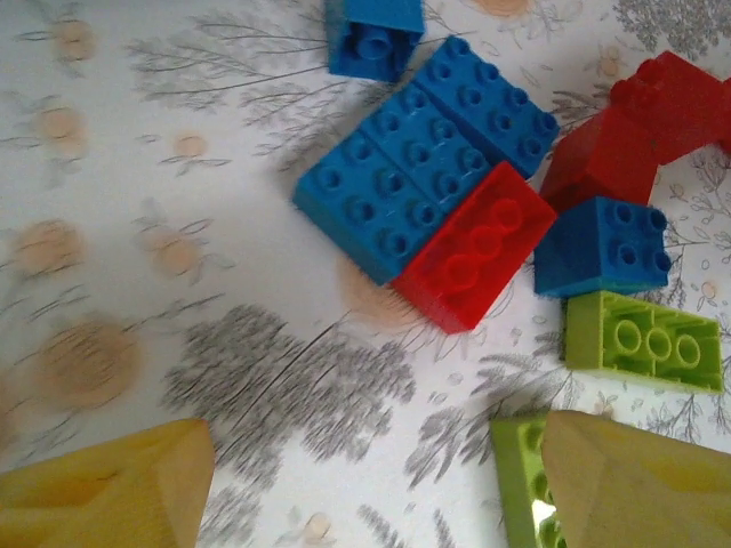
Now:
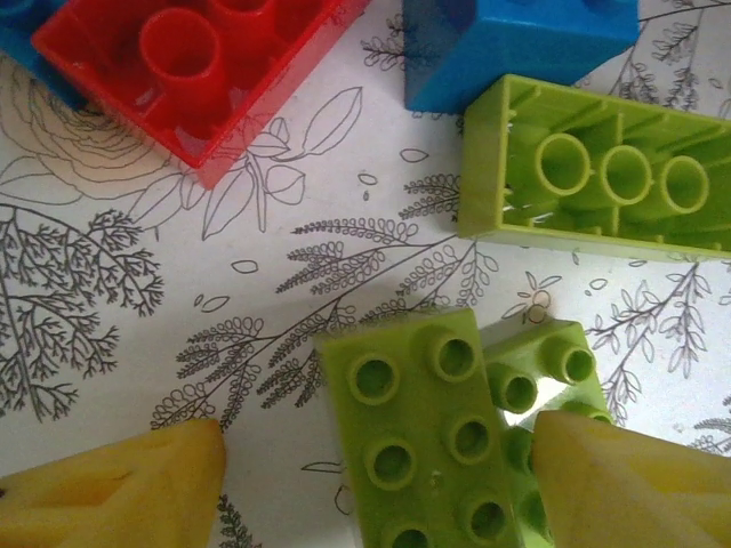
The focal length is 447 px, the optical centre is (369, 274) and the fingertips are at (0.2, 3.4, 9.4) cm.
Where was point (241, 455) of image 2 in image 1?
[449, 493]
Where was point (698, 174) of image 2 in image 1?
[694, 344]
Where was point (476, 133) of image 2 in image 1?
[579, 314]
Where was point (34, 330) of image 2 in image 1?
[353, 405]
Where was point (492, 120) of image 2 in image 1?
[592, 311]
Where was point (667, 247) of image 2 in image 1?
[678, 383]
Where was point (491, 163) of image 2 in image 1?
[592, 333]
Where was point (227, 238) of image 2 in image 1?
[448, 361]
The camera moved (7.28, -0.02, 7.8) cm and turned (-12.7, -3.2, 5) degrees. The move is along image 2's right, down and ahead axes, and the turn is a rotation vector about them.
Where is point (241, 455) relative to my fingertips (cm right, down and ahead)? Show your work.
In image 1: (449, 493)
Lens distortion: small
Corrected for the turn = (449, 493) rotated by (12.7, 3.2, -5) degrees = (482, 374)
Parallax in x = 482 - 241 = 241 px
Pixels from centre = 482 - 369 = 113 px
Depth = (focal length × move right - pixels from centre × move ahead) / parallax = (447 × 7.28 - 113 × 7.8) / 241 = (3254.16 - 881.4) / 241 = 2372.76 / 241 = 9.8 cm
Right of the camera = (x - centre x) × depth / focal length = (241 - 369) × 9.8 / 447 = -2.8 cm
Down from the camera = (y - centre y) × depth / focal length = (455 - 274) × 9.8 / 447 = 4.0 cm
From the fingertips = (right, down, depth) - fingertips = (-2.8, 4.0, 9.8) - (0.2, 3.4, 9.4) = (-3.0, 0.6, 0.4) cm
Between the fingers? maybe
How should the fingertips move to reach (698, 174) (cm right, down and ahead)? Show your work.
In image 1: (694, 344)
Lens distortion: too large to triangulate
Estimated depth ≈ 10.1 cm
Right of the camera = (x - centre x) × depth / focal length = (698 - 369) × 10.1 / 447 = 7.4 cm
Down from the camera = (y - centre y) × depth / focal length = (174 - 274) × 10.1 / 447 = -2.3 cm
From the fingertips = (right, down, depth) - fingertips = (7.4, -2.3, 10.1) - (0.2, 3.4, 9.4) = (7.2, -5.7, 0.7) cm
Between the fingers? no
